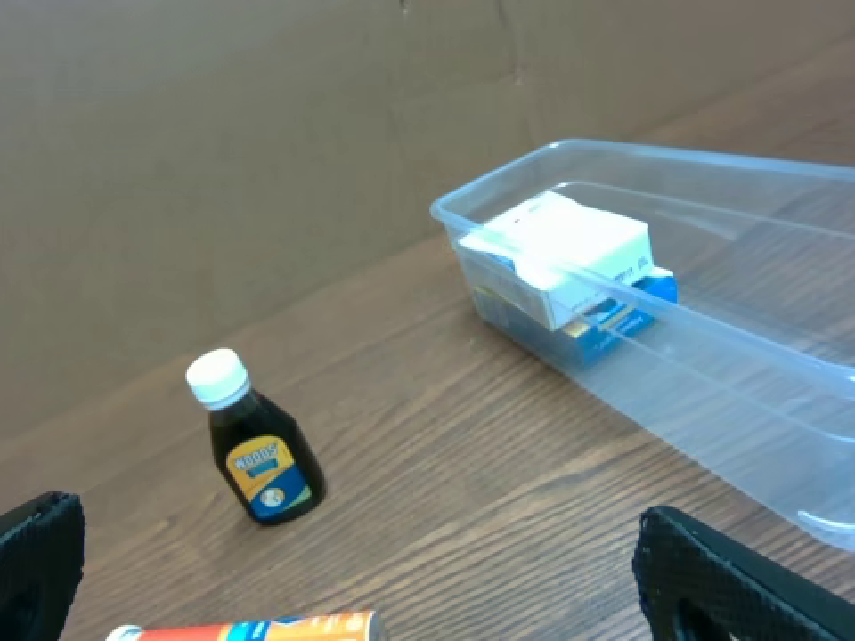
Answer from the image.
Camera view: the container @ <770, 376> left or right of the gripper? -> I'd say right.
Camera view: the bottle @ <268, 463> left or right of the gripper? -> I'd say left.
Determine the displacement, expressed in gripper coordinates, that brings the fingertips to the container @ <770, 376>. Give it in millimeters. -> Shift 149 mm to the right, 36 mm down and 107 mm forward.
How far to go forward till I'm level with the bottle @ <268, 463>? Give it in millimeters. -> 187 mm or so.
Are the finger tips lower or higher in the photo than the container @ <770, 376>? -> In the photo, the finger tips appear lower than the container @ <770, 376>.
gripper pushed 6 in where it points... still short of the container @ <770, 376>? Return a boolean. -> false
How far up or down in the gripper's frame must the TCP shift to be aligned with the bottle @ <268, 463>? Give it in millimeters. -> In the gripper's own frame, the vertical correction needed to align with the bottle @ <268, 463> is 143 mm down.
